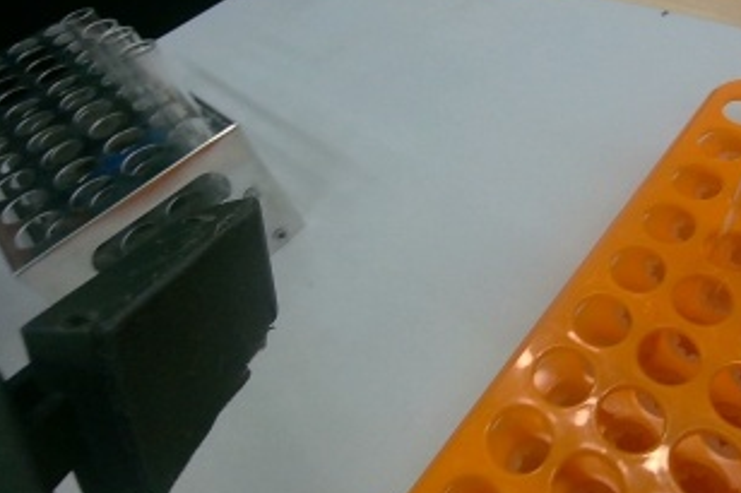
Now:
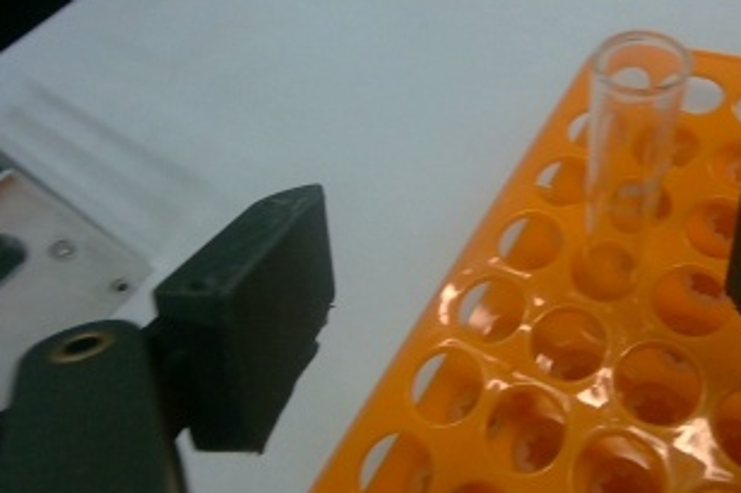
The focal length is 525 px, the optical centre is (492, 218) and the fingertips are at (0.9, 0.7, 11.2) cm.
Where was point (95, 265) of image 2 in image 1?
[268, 212]
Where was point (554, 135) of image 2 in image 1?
[687, 147]
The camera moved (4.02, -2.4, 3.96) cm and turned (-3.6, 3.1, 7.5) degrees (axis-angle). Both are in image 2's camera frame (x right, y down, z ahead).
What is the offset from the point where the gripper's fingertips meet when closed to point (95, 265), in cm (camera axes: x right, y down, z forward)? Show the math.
Match in image 1: (268, 212)
Lens distortion: small
With the camera's turn undone = (268, 212) rotated by (3.6, -3.1, -7.5) degrees = (232, 210)
Disparity in x = 232 - 95 = 137 px
Pixels from centre = 232 - 492 = -260 px
Depth = (focal length · move right - pixels from centre · move ahead) / disparity = (525 · 4.02 - (-260) · 3.96) / 137 = (2110.5 - (-1029.6)) / 137 = 3140.1 / 137 = 22.9 cm
Right of the camera ≈ -17.5 cm
Down from the camera ≈ 2.1 cm
From the fingertips = (right, down, depth) - fingertips = (-17.5, 2.1, 22.9) - (0.9, 0.7, 11.2) = (-18.4, 1.4, 11.7) cm
Between the fingers? no
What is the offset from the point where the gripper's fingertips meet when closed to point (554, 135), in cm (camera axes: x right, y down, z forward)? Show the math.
Match in image 1: (687, 147)
Lens distortion: small
With the camera's turn undone = (687, 147) rotated by (3.6, -3.1, -7.5) degrees = (645, 92)
Disparity in x = 645 - 554 = 91 px
Pixels from centre = 645 - 492 = 153 px
Depth = (focal length · move right - pixels from centre · move ahead) / disparity = (525 · 4.02 - 153 · 3.96) / 91 = (2110.5 - 605.88) / 91 = 1504.62 / 91 = 16.5 cm
Right of the camera = (x - centre x) · depth / focal length = (554 - 492) · 16.5 / 525 = 1.9 cm
Down from the camera = (y - centre y) · depth / focal length = (135 - 218) · 16.5 / 525 = -2.6 cm
From the fingertips = (right, down, depth) - fingertips = (1.9, -2.6, 16.5) - (0.9, 0.7, 11.2) = (1.0, -3.3, 5.3) cm
Between the fingers? no
